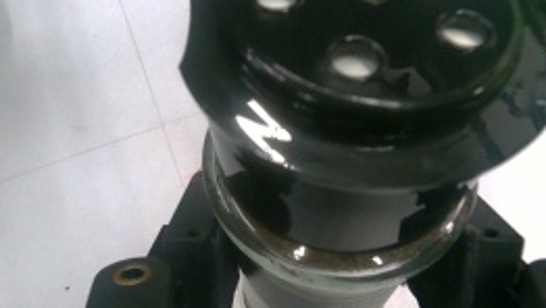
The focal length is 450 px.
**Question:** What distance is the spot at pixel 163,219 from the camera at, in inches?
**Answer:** 9.4 in

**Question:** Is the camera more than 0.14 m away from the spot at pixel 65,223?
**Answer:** Yes

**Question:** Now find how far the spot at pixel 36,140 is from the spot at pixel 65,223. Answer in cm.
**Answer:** 6.5 cm

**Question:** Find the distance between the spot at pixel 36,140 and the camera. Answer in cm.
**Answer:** 27.6 cm

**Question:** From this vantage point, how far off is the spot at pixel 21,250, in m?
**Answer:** 0.236 m

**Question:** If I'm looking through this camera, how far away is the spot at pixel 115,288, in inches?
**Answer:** 2.5 in

